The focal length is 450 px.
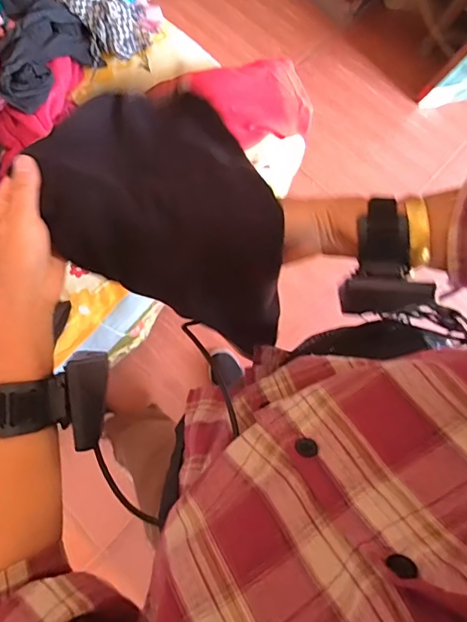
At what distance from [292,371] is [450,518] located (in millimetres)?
181

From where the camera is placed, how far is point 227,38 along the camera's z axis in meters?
1.487

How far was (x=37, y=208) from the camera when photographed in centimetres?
32.2

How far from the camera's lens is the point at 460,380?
0.833 ft

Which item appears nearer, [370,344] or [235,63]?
[370,344]

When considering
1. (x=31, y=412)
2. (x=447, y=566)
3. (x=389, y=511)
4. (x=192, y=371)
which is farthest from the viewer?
(x=192, y=371)

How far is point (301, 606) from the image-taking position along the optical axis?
0.235 m

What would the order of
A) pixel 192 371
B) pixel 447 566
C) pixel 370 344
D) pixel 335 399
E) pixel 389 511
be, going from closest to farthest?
pixel 447 566, pixel 389 511, pixel 335 399, pixel 370 344, pixel 192 371

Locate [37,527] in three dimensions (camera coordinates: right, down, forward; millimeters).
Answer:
(-141, 149, 332)

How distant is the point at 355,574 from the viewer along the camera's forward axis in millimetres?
230

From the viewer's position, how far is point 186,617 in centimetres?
22.8

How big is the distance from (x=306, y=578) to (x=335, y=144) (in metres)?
1.488

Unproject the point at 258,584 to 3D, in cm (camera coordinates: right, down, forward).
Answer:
(0.8, 12.2, 24.0)

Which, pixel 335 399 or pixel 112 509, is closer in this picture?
pixel 335 399

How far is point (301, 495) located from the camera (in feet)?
0.845

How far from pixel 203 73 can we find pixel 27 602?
779mm

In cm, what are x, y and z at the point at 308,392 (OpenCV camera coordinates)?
(4.1, 4.4, 29.2)

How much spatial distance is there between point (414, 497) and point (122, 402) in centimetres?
113.7

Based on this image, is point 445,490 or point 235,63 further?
point 235,63

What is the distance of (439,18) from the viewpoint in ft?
5.020

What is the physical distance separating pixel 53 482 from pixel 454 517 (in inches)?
10.20

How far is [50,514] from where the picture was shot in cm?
34.4

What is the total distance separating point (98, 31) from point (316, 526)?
947 millimetres
